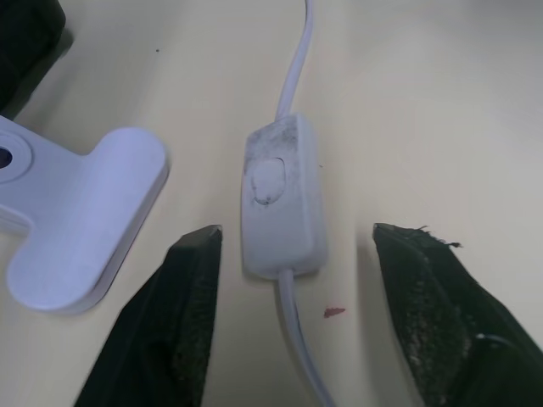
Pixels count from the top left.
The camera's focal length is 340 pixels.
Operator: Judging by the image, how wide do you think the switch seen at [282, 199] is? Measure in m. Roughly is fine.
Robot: I'd say 0.03 m.
